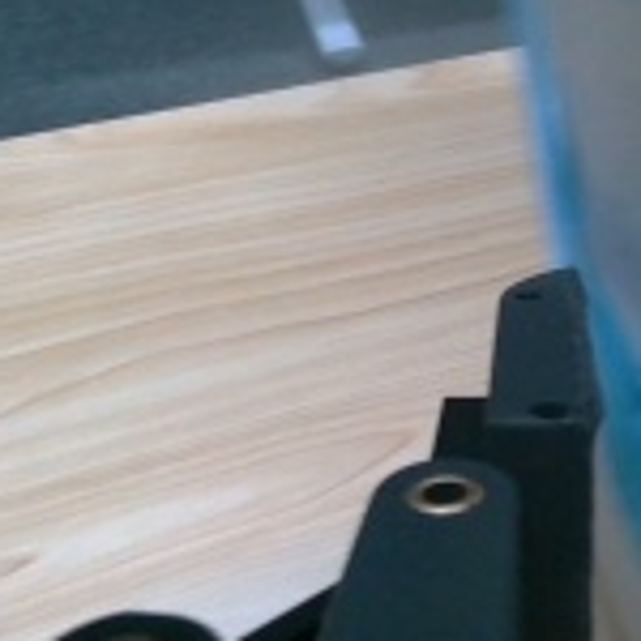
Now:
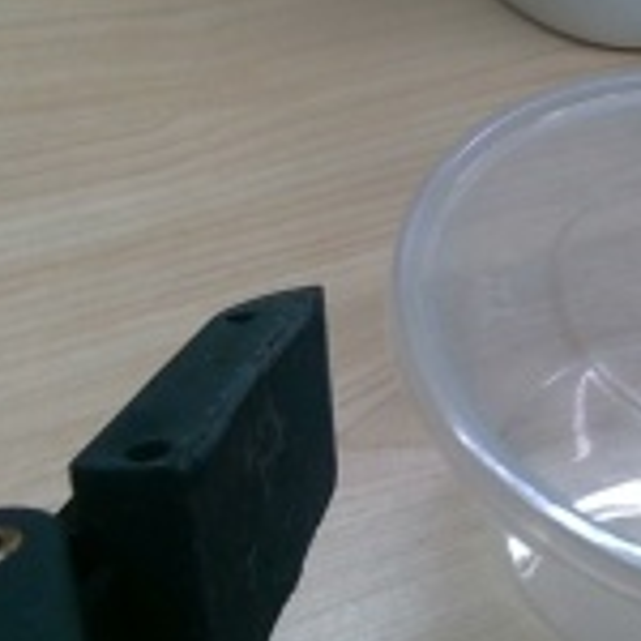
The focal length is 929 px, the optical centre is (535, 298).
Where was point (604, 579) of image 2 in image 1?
out of view
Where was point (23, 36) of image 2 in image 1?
out of view
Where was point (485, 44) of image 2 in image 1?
out of view
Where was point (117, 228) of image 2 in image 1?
out of view
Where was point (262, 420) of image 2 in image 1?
on the gripper
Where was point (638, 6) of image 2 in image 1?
out of view
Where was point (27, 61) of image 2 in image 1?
out of view
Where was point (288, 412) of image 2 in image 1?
on the gripper
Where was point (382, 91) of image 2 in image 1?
out of view
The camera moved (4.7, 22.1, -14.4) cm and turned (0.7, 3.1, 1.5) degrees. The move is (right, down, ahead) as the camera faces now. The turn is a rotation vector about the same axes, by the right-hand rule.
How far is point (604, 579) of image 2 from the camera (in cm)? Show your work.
Same point in image 1: out of view, so can't triangulate
Estimated depth ≈ 9.8 cm
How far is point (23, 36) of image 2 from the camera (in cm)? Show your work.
Same point in image 1: out of view, so can't triangulate
Estimated depth ≈ 29.6 cm
